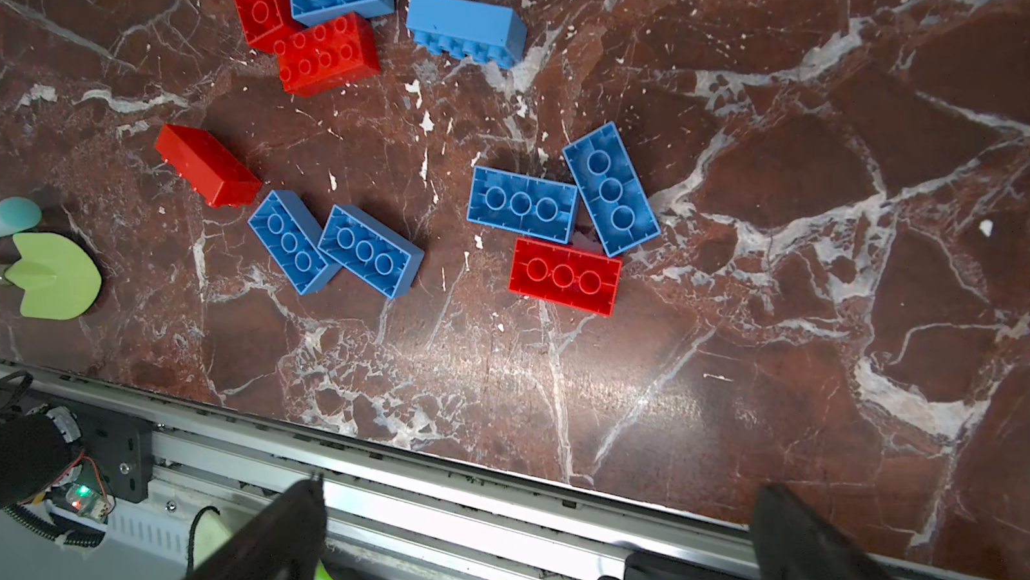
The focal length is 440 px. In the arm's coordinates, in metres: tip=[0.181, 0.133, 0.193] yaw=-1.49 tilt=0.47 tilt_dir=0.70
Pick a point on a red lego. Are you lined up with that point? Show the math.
Red lego: at (563, 275)
Spot straight below the gripper: (606, 319)
Offset right in the picture ≈ -0.026 m
Offset up in the picture ≈ 0.022 m
Picture right, in the arm's axes = (cos(yaw), sin(yaw)) = (cos(-1.49), sin(-1.49)) = (0.081, -0.997)
Picture up, in the arm's axes = (-sin(yaw), cos(yaw)) = (0.997, 0.081)
Move = offset right × picture right + offset up × picture up = -0.026 × (0.081, -0.997) + 0.022 × (0.997, 0.081) = (0.020, 0.028) m
New position = tip + move = (0.181, 0.133) + (0.020, 0.028) = (0.201, 0.161) m
Length of the move = √(0.020² + 0.028²) = 0.034 m
Lined up (within 0.02 m)? 0.034 ≥ 0.02, so no
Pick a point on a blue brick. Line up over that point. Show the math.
Blue brick: at (597, 157)
Spot straight below the gripper: (606, 319)
Offset right in the picture ≈ -0.007 m
Offset up in the picture ≈ 0.087 m
Picture right, in the arm's axes = (cos(yaw), sin(yaw)) = (cos(-1.49), sin(-1.49)) = (0.081, -0.997)
Picture up, in the arm's axes = (-sin(yaw), cos(yaw)) = (0.997, 0.081)
Move = offset right × picture right + offset up × picture up = -0.007 × (0.081, -0.997) + 0.087 × (0.997, 0.081) = (0.086, 0.014) m
New position = tip + move = (0.181, 0.133) + (0.086, 0.014) = (0.267, 0.147) m
Length of the move = √(0.086² + 0.014²) = 0.087 m
Lined up already (within 0.02 m)? 0.087 ≥ 0.02, so no
